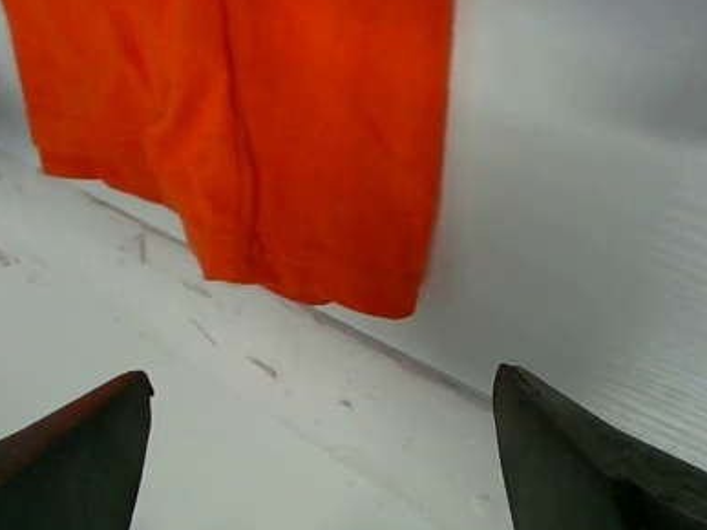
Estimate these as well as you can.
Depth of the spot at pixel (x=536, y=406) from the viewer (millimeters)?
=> Somewhere near 117 millimeters.
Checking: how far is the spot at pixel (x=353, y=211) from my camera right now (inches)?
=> Maybe 9.5 inches.
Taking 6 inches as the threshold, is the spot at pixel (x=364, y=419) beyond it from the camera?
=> Yes
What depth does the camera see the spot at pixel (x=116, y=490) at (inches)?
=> About 4.9 inches from the camera.
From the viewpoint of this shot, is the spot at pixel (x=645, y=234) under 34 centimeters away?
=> Yes
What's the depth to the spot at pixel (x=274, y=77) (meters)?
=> Approximately 0.225 meters.
